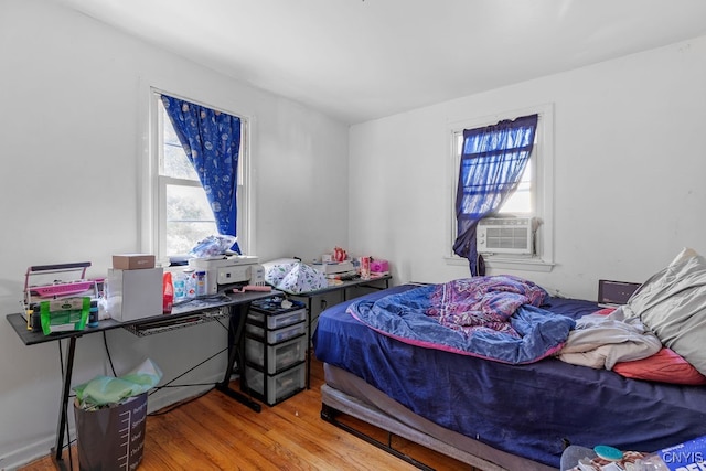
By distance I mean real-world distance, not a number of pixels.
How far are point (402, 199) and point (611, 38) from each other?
6.90ft

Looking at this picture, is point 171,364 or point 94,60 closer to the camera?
point 94,60

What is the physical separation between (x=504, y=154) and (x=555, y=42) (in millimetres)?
937

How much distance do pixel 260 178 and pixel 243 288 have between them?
3.70ft

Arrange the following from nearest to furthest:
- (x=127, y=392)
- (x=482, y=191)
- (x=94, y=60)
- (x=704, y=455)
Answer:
(x=704, y=455), (x=127, y=392), (x=94, y=60), (x=482, y=191)

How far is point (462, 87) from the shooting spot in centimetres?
308

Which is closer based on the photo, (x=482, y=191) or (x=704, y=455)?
(x=704, y=455)

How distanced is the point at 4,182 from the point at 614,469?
294 cm

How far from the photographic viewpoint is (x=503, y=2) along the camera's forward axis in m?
1.93

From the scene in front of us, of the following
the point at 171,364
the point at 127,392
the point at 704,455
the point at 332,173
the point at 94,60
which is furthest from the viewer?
the point at 332,173

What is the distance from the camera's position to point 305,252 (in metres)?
3.56

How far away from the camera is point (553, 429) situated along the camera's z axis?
1419 mm

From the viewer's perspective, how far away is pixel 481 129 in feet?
10.4

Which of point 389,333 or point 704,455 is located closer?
point 704,455

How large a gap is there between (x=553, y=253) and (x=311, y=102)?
2.67m

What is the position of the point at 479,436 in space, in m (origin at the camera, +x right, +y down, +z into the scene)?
(0.60, 0.95, 1.59)

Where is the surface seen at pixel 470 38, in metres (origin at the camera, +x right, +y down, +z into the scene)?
(0.80, -1.34, 2.28)

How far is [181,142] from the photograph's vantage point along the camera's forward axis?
2.53 metres

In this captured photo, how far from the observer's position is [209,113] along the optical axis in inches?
106

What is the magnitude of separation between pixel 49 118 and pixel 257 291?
63.0 inches

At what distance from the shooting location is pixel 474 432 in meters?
1.61

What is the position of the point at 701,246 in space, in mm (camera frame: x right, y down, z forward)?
(2397, 76, 2309)

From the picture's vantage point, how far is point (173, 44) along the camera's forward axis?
2369mm
